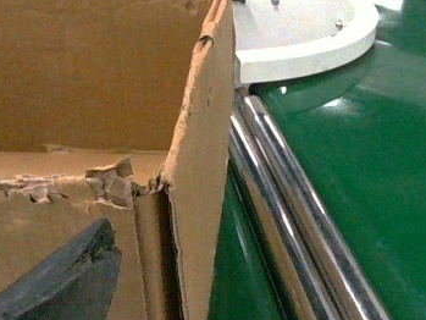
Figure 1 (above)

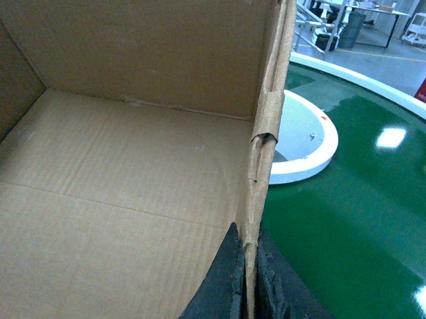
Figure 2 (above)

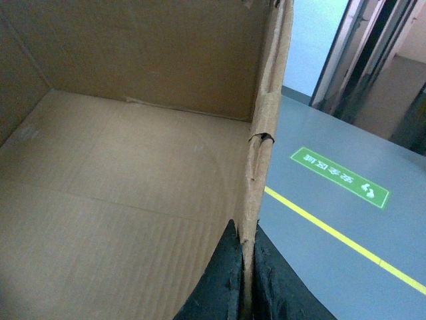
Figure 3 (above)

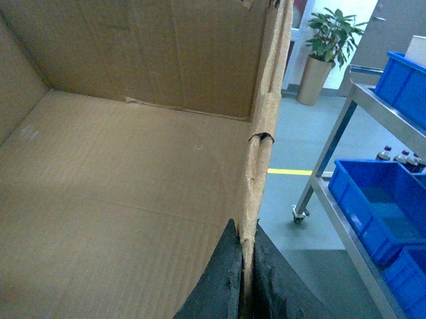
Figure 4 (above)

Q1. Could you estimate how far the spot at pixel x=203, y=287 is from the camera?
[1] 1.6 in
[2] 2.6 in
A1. 2

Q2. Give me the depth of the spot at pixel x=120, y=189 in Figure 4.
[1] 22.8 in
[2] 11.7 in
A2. 2

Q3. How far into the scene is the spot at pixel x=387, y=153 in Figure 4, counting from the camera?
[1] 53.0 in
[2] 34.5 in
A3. 1

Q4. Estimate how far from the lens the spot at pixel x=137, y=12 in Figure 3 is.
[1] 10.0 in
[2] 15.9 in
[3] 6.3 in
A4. 1

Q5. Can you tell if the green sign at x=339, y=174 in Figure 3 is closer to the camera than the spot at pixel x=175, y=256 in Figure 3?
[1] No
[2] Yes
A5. 1

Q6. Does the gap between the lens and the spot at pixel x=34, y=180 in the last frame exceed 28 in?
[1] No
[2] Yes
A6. 1

